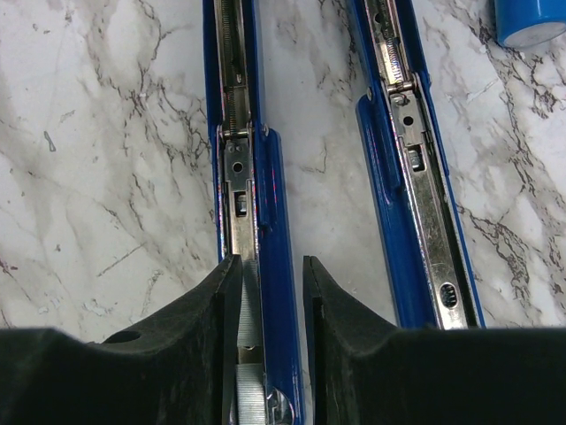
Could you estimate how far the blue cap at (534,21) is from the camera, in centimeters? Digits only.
15.2
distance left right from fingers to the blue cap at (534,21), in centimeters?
right by 10.4
